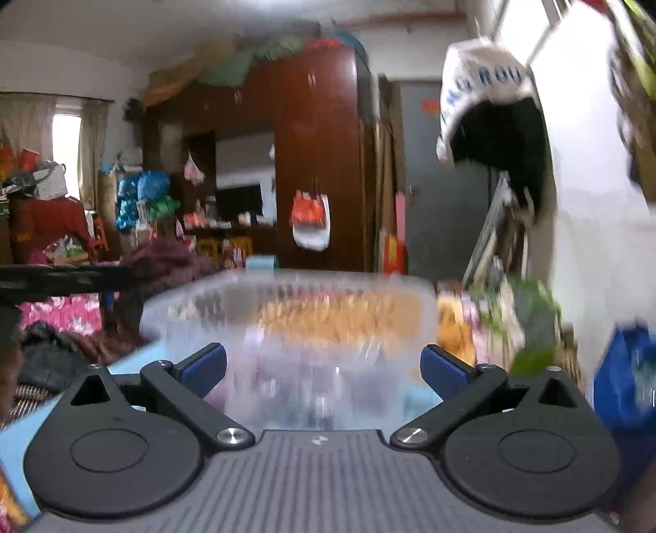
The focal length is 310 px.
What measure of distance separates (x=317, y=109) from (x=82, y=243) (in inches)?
104.54

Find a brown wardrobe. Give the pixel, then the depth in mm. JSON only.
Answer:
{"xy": [320, 164], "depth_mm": 2424}

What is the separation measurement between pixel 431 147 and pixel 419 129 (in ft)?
0.639

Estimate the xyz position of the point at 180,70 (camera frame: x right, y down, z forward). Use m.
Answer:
(-1.649, -2.325, 2.651)

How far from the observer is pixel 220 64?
2.449 metres

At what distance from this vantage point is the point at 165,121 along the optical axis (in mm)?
2868

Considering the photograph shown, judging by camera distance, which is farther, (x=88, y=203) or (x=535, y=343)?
(x=88, y=203)

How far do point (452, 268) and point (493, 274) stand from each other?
115.6 cm

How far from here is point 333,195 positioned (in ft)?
8.033

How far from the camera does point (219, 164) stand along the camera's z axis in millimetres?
3267

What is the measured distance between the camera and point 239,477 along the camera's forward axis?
4.3cm

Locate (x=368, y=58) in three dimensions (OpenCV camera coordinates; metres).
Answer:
(0.443, -2.170, 2.518)

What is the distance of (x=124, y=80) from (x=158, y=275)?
3.487 meters

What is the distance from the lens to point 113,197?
2827 mm

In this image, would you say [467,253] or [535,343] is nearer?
[535,343]

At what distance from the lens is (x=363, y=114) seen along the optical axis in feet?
7.585

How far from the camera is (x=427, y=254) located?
8.542 ft

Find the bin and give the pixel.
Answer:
(287, 312)

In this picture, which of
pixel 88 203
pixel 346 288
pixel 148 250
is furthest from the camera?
pixel 88 203
